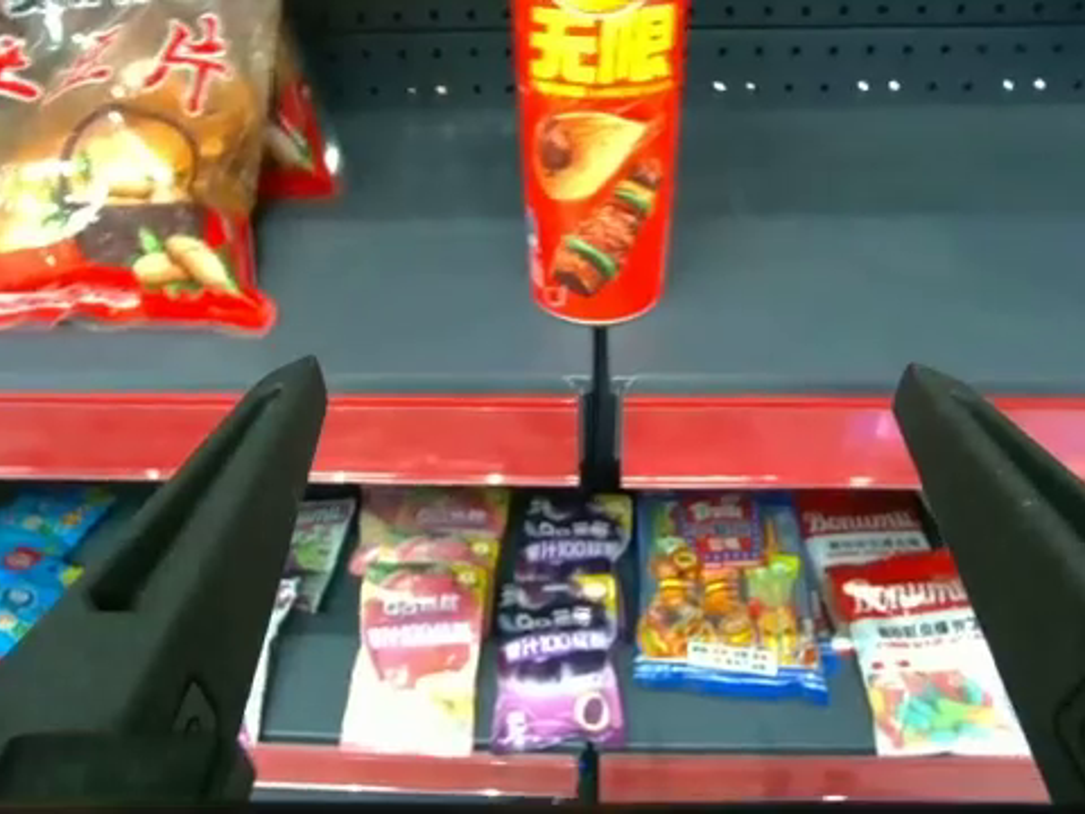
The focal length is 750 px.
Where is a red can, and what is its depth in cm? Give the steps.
Position in the image: (595, 148)
Edges: (523, 162), (676, 162)
Span in pixels = 676 - 523 = 153 px
Physical span: about 6.3 cm
Depth = focal length * physical span / span in pixels = 750 * 6.3 / 153 = 30.9 cm
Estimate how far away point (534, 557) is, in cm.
72.3
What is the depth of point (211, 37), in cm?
36.0
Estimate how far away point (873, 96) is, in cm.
51.5
